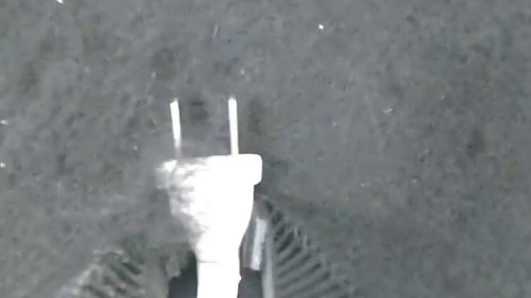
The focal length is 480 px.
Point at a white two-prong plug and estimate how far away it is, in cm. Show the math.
Location: (211, 188)
Endpoints: (169, 196), (251, 212)
Span in pixels = √((251 - 169)² + (212 - 196)²) = 84 px
Actual span ≈ 2.0 cm
Distance = focal length · actual span / span in pixels = 480 · 2.0 / 84 = 11.4 cm
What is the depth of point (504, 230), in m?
0.134
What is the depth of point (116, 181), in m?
0.118
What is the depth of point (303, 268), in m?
0.098
